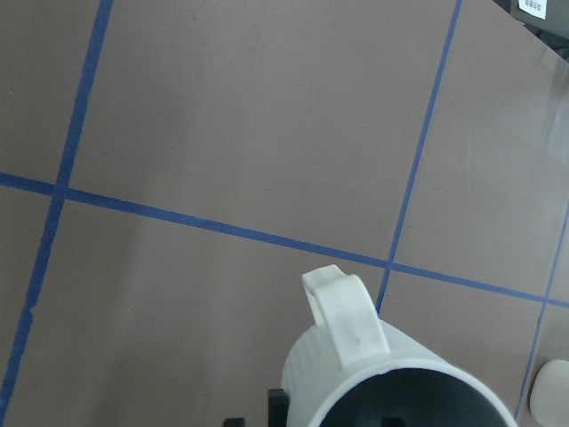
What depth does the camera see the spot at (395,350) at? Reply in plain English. In this image, the depth of the spot at (395,350) is roughly 173 millimeters.
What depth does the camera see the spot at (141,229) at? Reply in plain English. In this image, the depth of the spot at (141,229) is roughly 387 millimeters.
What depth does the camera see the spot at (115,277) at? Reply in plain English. In this image, the depth of the spot at (115,277) is roughly 380 millimeters.
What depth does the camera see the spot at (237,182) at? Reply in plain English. In this image, the depth of the spot at (237,182) is roughly 429 millimeters.
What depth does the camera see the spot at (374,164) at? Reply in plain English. In this image, the depth of the spot at (374,164) is roughly 515 millimeters.
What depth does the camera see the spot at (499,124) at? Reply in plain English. In this image, the depth of the spot at (499,124) is roughly 626 millimeters.
